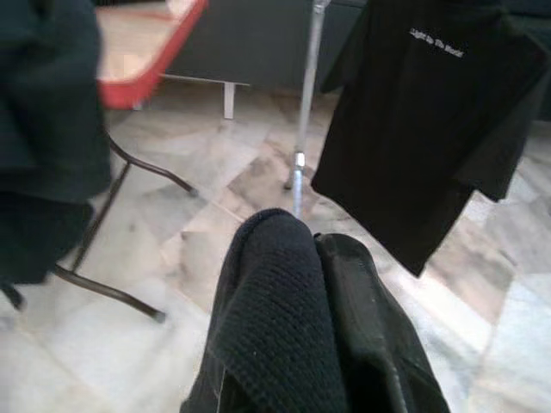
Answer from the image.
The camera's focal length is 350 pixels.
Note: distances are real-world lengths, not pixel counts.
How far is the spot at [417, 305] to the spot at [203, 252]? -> They're about 25.1 inches apart.
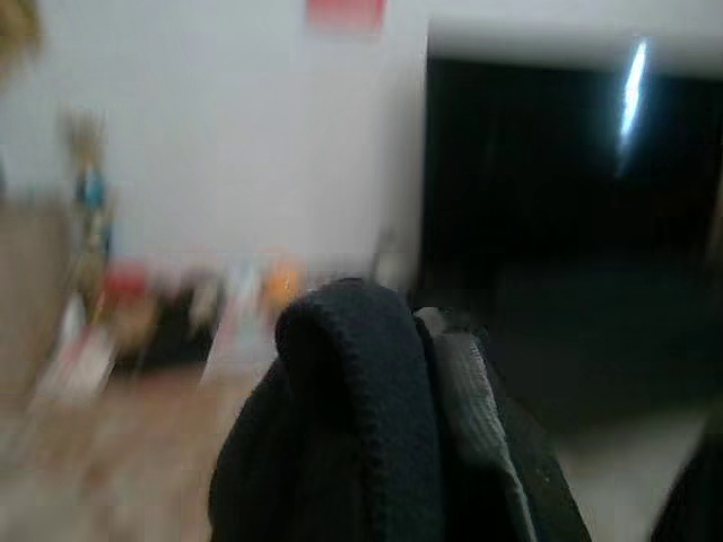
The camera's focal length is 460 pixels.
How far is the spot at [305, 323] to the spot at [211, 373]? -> They're about 34.3 inches apart.
